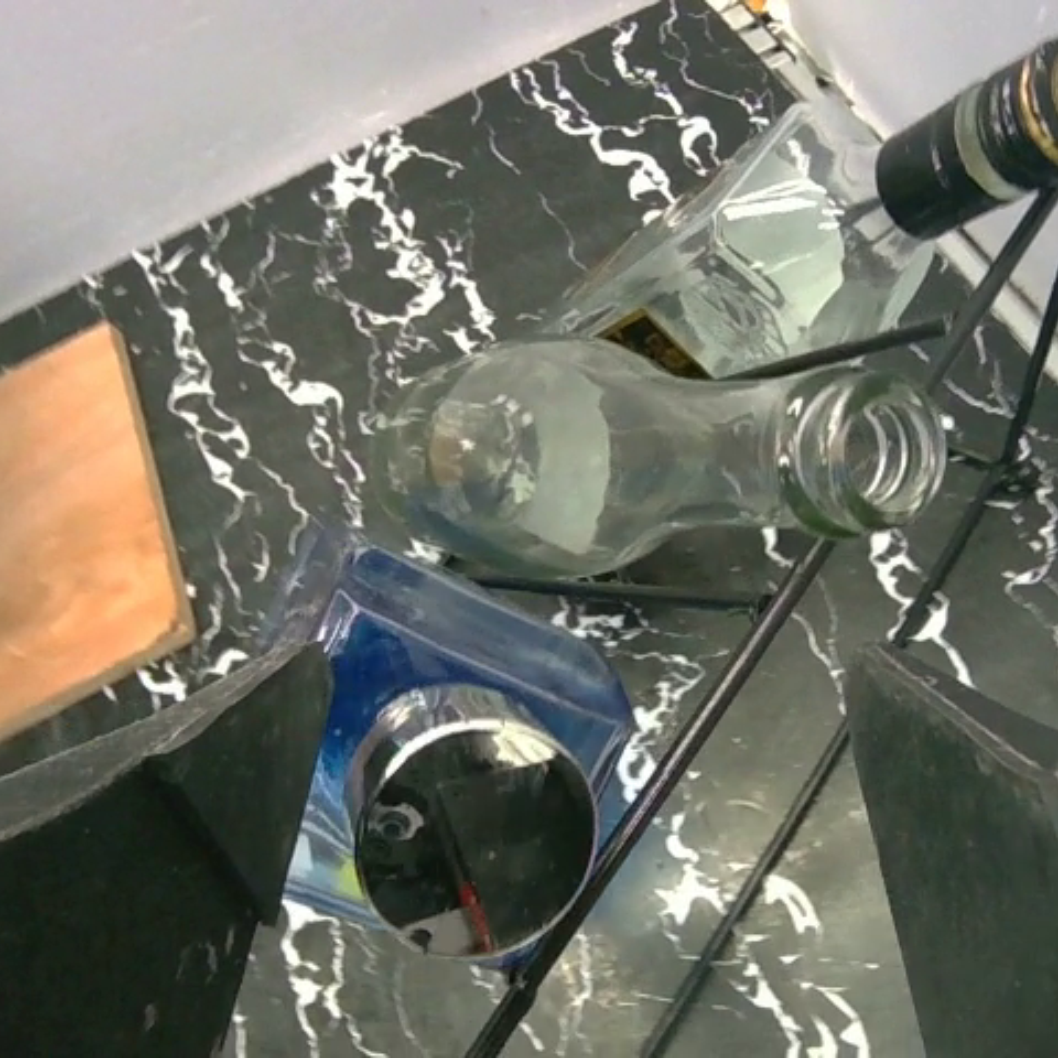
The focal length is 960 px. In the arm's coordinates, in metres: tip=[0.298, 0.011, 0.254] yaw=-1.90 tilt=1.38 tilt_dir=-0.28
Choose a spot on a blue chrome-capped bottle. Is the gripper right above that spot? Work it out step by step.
Blue chrome-capped bottle: pixel (466, 805)
Where the gripper would land: (717, 888)
Gap right in the picture ≈ -0.010 m
Gap up in the picture ≈ -0.024 m, after correcting for the viewing angle (in raw pixels, the point is above the landing spot)
Picture right, in the arm's axes = (cos(yaw), sin(yaw)) = (cos(-1.90), sin(-1.90)) = (-0.323, -0.946)
Picture up, in the arm's axes = (-sin(yaw), cos(yaw)) = (0.946, -0.323)
Move = gap right · picture right + gap up · picture up = -0.010 · (-0.323, -0.946) + (-0.024) · (0.946, -0.323) = (-0.019, 0.017) m
Target = tip + move = (0.298, 0.011) + (-0.019, 0.017) = (0.279, 0.028) m
Distance to move = √((-0.019)² + 0.017²) = 0.025 m
Lined up (within 0.02 m)? 0.025 ≥ 0.02, so no
